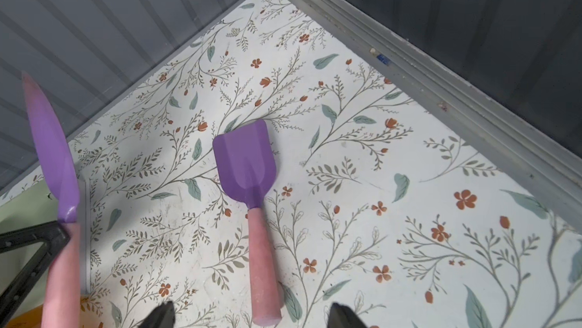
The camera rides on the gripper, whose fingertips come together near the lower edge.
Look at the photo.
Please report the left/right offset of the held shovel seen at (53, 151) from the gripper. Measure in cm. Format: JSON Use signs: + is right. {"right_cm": -15.6}
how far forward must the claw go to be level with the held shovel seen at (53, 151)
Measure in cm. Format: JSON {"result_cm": 12.3}
